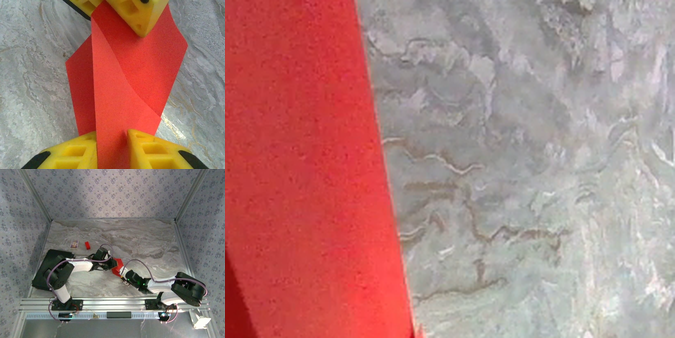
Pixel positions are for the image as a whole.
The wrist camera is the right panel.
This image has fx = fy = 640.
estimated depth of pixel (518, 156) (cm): 19.7
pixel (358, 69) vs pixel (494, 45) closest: pixel (358, 69)
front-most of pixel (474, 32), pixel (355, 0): pixel (355, 0)
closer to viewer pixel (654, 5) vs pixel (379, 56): pixel (379, 56)
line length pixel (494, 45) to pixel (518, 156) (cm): 3.8
